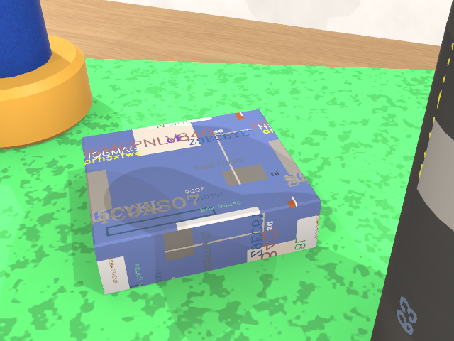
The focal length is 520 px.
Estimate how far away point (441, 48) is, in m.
0.109
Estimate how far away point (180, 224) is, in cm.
19.0
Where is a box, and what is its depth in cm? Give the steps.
Location: (194, 199)
Edges: (90, 216), (299, 170)
Apparent size = √((299 − 90)² + (216 − 170)²) = 214 px
True size ≈ 8.6 cm
Distance = focal length × true size ÷ apparent size = 520 × 8.6 ÷ 214 = 20.9 cm
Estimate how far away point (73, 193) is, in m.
0.248
